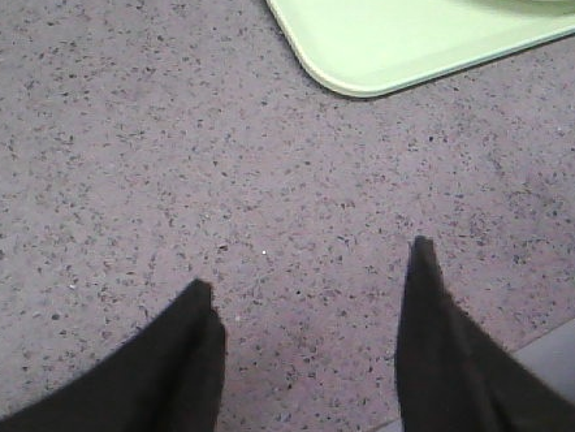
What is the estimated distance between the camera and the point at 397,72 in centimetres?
34.2

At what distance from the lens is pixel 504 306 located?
29.6cm

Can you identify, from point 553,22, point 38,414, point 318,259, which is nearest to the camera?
point 38,414

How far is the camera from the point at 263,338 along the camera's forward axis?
0.900 feet

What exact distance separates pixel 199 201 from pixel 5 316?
91mm

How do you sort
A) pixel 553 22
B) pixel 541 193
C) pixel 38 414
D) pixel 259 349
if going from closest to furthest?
pixel 38 414 → pixel 259 349 → pixel 541 193 → pixel 553 22

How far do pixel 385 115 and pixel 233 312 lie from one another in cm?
13.3

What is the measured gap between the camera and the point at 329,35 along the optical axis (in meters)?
0.35

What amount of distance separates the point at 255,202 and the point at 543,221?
0.15 m

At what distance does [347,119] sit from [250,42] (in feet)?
0.22

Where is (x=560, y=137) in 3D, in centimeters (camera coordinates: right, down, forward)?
(15.1, -4.3, 34.4)

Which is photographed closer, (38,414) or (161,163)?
(38,414)

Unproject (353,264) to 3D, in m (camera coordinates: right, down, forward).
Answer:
(0.030, 0.022, 0.294)

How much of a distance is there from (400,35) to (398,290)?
150 mm

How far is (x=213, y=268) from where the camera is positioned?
28.4 cm

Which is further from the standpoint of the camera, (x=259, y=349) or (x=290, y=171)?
(x=290, y=171)

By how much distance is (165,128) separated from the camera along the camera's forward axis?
310mm

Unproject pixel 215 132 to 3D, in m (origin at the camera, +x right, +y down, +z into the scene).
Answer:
(-0.035, -0.041, 0.313)

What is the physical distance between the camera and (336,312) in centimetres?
28.4

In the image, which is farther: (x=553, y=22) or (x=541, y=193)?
(x=553, y=22)

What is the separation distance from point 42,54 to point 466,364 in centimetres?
28.6

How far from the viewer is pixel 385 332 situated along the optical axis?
11.12 inches

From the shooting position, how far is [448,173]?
0.32 m
